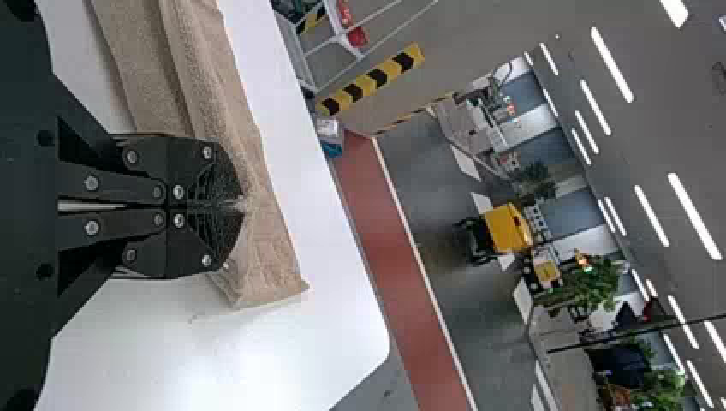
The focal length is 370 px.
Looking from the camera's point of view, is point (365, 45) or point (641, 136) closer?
point (365, 45)

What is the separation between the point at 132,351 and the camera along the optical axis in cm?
26.8

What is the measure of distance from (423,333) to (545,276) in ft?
20.102

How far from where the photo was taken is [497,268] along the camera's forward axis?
19.207ft

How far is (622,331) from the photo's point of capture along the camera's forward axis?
5.264 m

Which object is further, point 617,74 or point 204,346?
point 617,74

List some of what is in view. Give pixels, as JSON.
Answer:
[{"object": "towel", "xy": [201, 76]}]

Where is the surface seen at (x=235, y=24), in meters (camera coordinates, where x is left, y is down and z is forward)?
(0.204, -0.275, 0.566)

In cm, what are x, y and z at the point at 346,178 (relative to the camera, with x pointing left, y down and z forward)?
(15.1, -17.2, 257.5)

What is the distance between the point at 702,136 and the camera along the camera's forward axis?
377.7 centimetres

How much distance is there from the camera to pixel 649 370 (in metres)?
10.182

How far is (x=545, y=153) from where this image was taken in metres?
12.496

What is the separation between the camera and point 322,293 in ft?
1.579

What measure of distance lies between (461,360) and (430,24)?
2517 millimetres

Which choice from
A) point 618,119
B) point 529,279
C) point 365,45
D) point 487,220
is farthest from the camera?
point 529,279

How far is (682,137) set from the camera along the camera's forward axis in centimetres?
427.1

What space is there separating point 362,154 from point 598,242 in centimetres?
1198.1

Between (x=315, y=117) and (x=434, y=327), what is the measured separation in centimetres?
176.9
